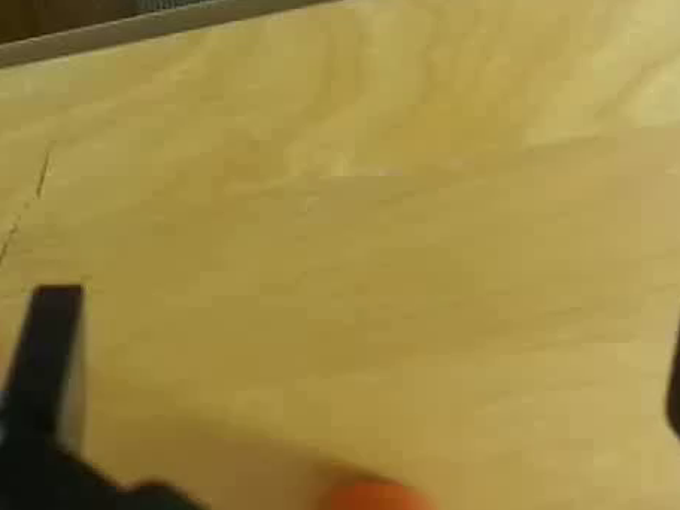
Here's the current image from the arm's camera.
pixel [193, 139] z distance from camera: 16.8 inches
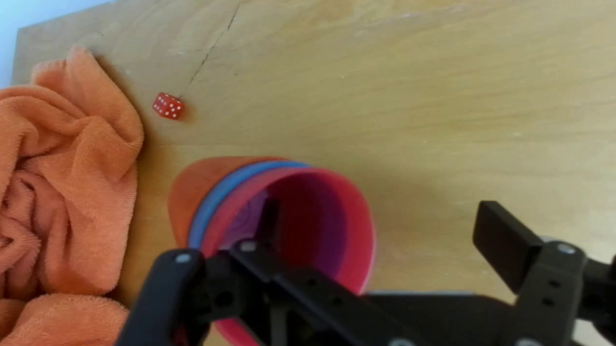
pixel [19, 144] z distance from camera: 11.3 inches
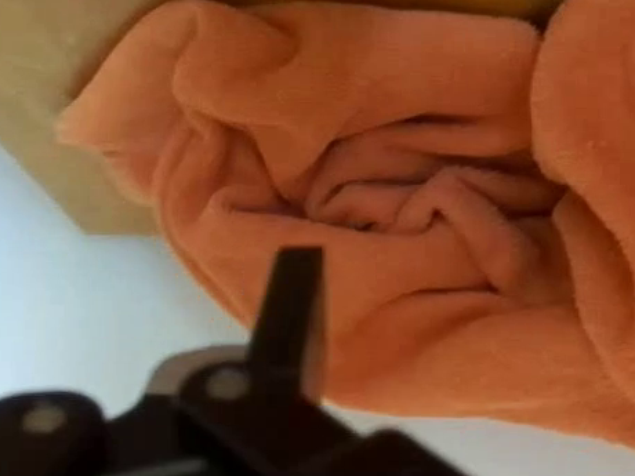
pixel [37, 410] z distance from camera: 4.4 inches
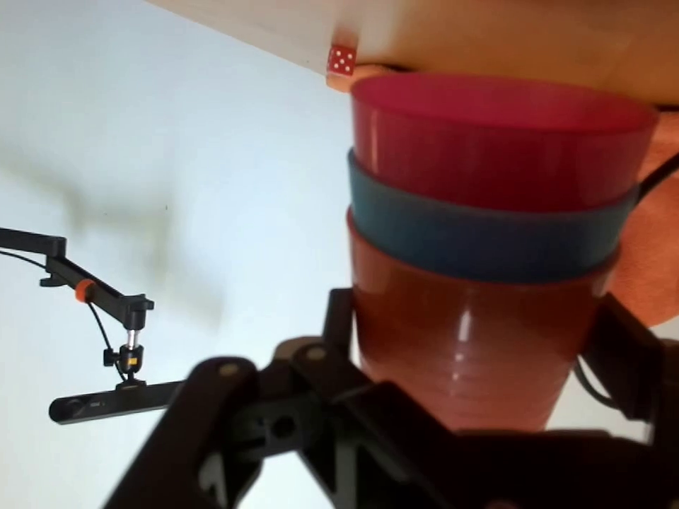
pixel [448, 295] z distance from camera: 4.6 inches
